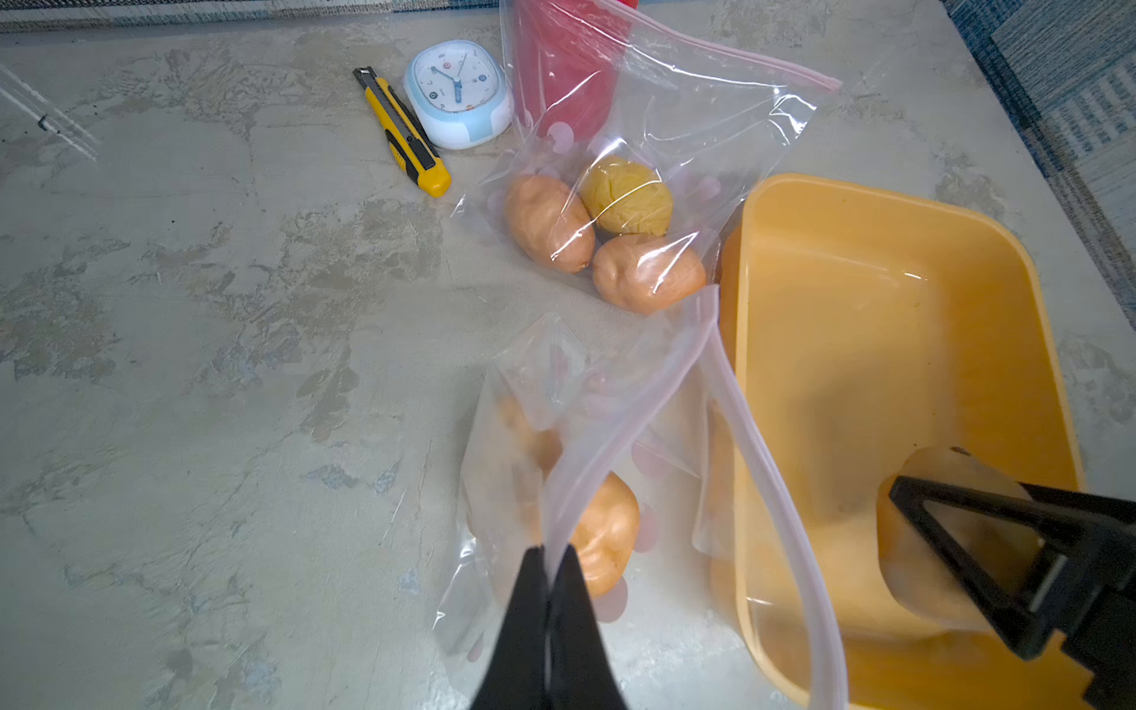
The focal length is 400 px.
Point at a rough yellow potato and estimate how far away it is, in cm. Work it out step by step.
Pixel: (625, 196)
Edges: (581, 185), (672, 211)
Span in pixels = sqrt((672 - 581)^2 + (211 - 185)^2) = 95 px
Actual span ≈ 7.9 cm
Depth = focal length * actual span / span in pixels = 400 * 7.9 / 95 = 33.3 cm
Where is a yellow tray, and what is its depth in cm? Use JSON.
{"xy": [885, 326], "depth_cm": 38.0}
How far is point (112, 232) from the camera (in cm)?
34.8
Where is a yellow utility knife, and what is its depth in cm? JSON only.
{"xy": [416, 156], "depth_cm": 37.5}
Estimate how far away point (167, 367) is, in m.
0.320
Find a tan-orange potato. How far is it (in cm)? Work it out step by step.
Pixel: (645, 272)
Edges: (599, 293), (688, 248)
Span in pixels = sqrt((688 - 599)^2 + (293 - 248)^2) = 100 px
Actual span ≈ 7.7 cm
Depth = focal length * actual span / span in pixels = 400 * 7.7 / 100 = 30.8 cm
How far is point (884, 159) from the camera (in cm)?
44.9
